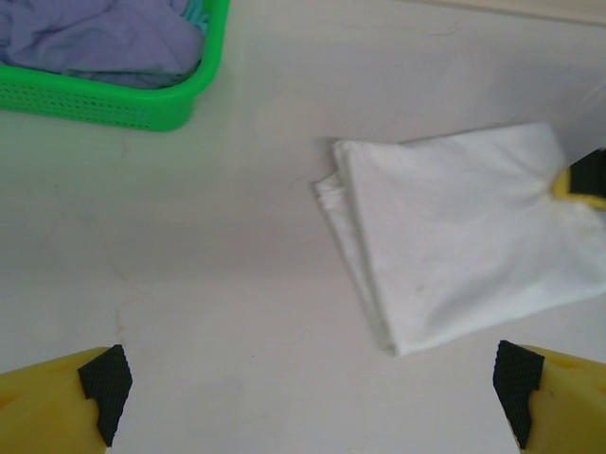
Query: Please verify whether the lens is less than 20 cm from the point at (211,228).
Result: no
Query: Please verify whether the lens is less than 19 cm from the point at (389,110).
Result: no
Query: Please verify whether the lens is less than 60 cm from the point at (433,374).
Result: yes
Query: Please verify whether the lens is less than 80 cm from the point at (546,65).
Result: yes
